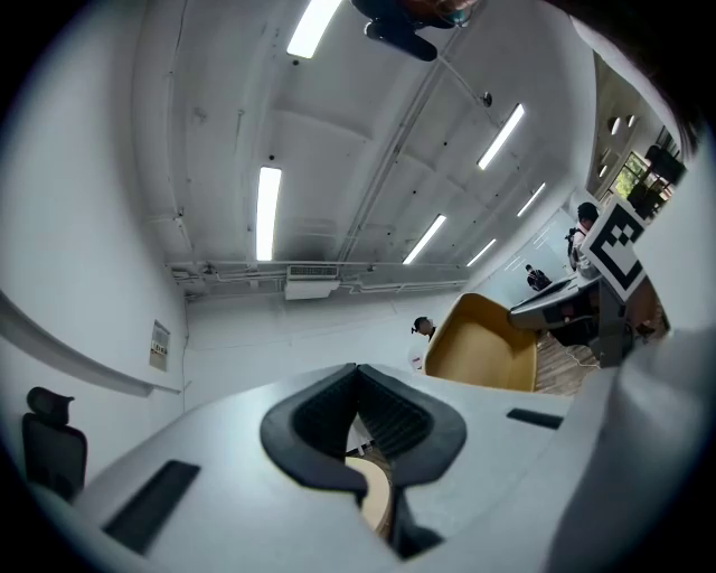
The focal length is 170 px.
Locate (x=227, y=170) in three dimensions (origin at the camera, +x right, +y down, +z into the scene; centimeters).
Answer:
(-148.3, -129.2, 146.4)

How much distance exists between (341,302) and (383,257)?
1608mm

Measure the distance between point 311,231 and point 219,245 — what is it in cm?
150.6

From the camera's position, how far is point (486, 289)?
524.9 centimetres

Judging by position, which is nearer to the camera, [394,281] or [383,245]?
[383,245]

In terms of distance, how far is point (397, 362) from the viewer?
347.0 centimetres

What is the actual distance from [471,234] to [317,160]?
5221 mm

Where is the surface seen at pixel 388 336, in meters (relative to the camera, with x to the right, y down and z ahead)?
(0.783, 1.286, 3.803)

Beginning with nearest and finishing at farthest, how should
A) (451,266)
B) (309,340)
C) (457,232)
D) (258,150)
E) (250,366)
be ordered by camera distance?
(258,150)
(250,366)
(309,340)
(457,232)
(451,266)

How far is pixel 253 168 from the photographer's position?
5.049 ft

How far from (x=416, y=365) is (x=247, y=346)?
353.9 centimetres

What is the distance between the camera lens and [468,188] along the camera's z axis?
3193 mm

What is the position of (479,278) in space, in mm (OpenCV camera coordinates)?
(4602, -130, 5434)

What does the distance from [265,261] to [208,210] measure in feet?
3.439

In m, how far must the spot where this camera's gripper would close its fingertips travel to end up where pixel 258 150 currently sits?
2.382

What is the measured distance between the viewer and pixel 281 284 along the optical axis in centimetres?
324.0

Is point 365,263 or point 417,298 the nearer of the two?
point 365,263

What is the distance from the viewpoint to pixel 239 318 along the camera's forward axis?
2708 millimetres

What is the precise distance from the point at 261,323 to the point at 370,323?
2.330 m

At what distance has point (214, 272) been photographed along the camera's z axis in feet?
6.466

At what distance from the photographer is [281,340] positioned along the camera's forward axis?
2819mm

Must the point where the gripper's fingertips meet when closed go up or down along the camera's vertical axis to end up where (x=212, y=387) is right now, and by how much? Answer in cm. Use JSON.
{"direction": "down", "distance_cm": 157.8}

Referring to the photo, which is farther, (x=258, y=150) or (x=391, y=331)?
(x=391, y=331)

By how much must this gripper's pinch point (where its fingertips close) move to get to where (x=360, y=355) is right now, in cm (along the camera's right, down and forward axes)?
(10.2, 144.9, 314.9)

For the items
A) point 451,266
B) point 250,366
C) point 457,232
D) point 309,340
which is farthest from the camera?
point 451,266

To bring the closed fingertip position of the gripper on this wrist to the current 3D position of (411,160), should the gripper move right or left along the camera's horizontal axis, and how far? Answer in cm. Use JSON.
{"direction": "right", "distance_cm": 91.1}

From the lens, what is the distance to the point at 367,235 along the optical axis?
351.9 centimetres
